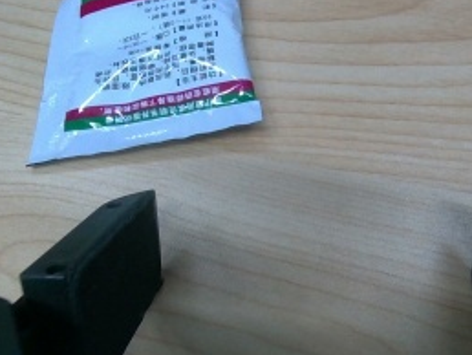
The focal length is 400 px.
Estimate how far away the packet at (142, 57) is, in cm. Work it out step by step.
True size ≈ 6.5 cm
Endpoints: (47, 75), (239, 39)
Size in the image = sqrt((239 - 47)^2 + (75 - 39)^2) = 195 px
Distance = focal length * true size / size in the image = 400 * 6.5 / 195 = 13.3 cm
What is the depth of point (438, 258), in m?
0.102
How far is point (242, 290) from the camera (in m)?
0.099
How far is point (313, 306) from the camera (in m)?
0.097
